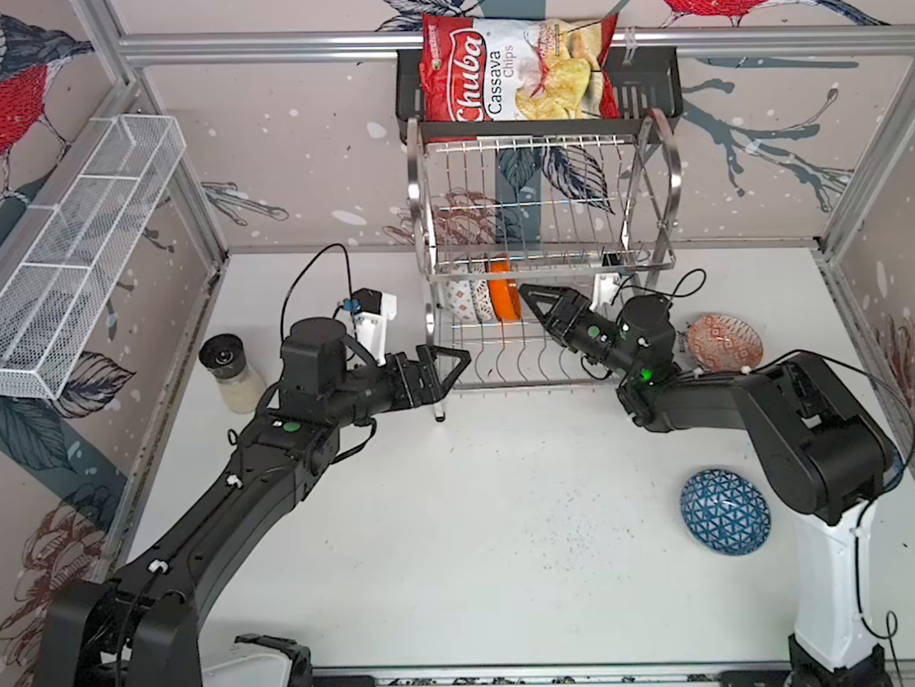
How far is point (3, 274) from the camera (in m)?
0.714
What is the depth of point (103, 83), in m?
0.971
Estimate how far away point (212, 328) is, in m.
1.153
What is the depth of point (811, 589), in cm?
63.1
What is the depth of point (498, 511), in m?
0.910
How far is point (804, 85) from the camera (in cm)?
105.2
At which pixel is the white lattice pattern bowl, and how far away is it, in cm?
(482, 298), 100.5 cm
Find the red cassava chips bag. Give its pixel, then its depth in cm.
(474, 70), 91.0 cm
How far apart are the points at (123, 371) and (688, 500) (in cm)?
85.7
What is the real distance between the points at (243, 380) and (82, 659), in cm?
58.5
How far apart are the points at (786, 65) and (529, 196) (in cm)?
48.1
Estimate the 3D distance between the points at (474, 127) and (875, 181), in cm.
75.0
